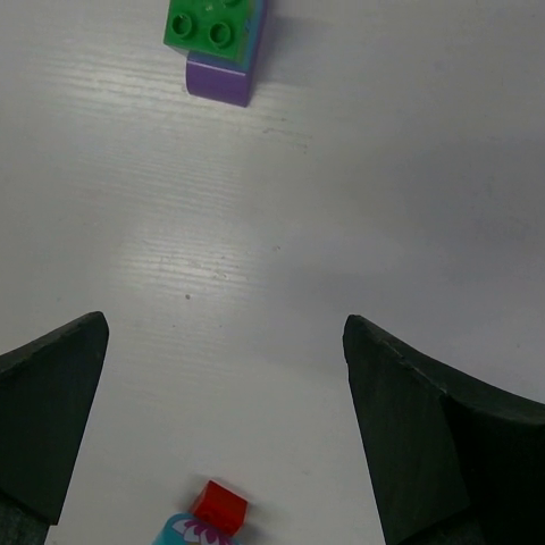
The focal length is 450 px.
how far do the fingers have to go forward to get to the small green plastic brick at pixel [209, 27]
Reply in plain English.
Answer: 10 cm forward.
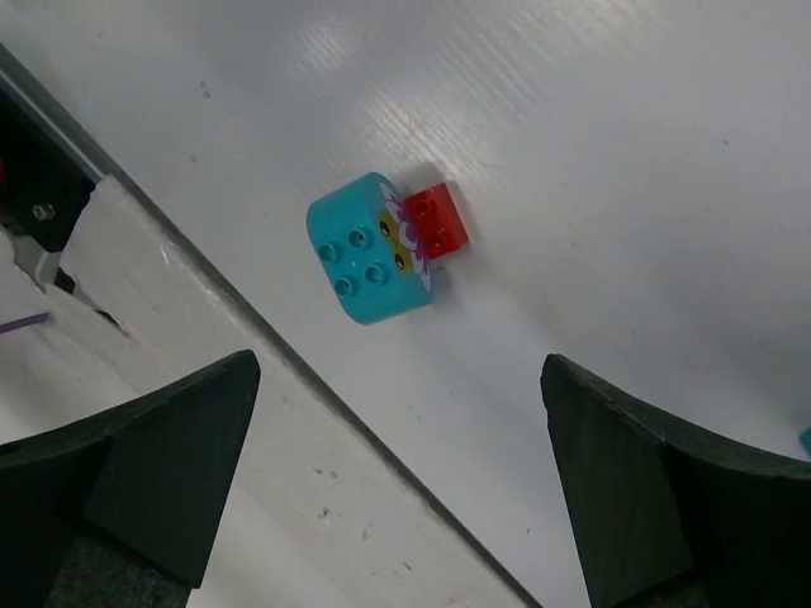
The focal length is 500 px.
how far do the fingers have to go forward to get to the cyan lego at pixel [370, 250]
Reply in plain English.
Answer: 7 cm forward.
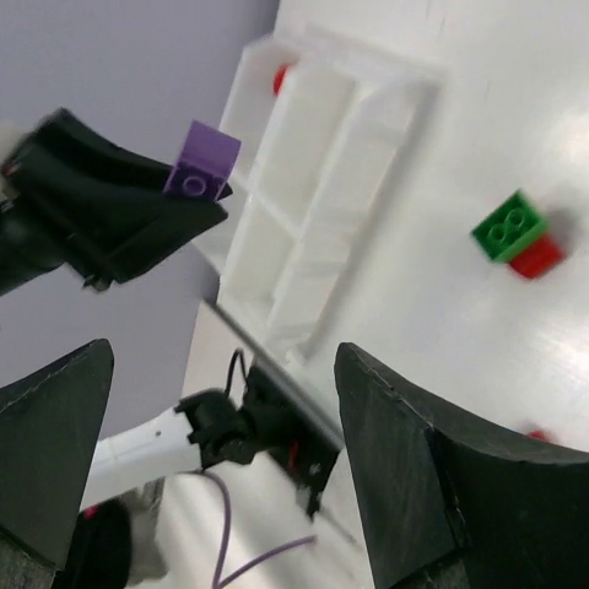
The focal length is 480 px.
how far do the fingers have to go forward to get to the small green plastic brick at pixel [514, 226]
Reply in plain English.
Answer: 18 cm forward.
